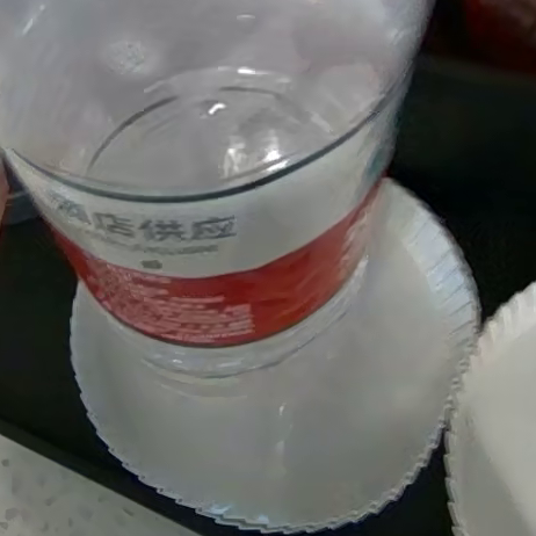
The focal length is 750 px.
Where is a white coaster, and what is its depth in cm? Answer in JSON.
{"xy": [288, 446], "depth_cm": 18.0}
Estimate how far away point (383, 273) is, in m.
0.195
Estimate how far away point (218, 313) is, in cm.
12.2
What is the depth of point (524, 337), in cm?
18.4
